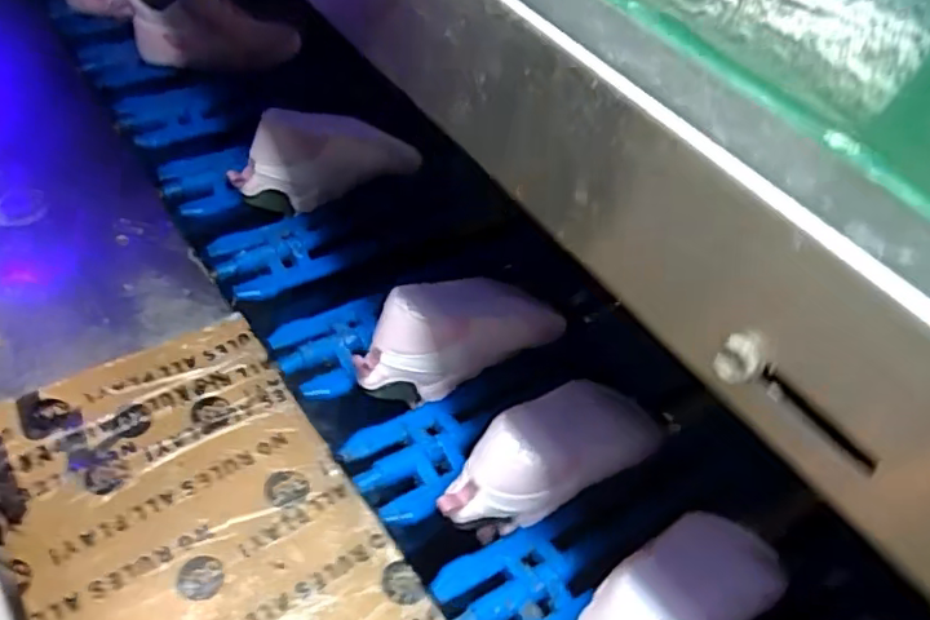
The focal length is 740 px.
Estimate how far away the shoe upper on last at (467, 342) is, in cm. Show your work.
Opposite edges: (357, 383), (530, 294)
Physical span ≈ 17.8 cm
Span in the image = √((530 − 357)² + (383 − 294)²) = 195 px
Depth = focal length × physical span / span in the image = 740 × 17.8 / 195 = 67.5 cm
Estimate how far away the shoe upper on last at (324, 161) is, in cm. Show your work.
Opposite edges: (250, 148), (420, 167)
Physical span ≈ 18.8 cm
Span in the image = √((420 − 250)² + (167 − 148)²) = 171 px
Depth = focal length × physical span / span in the image = 740 × 18.8 / 171 = 81.4 cm
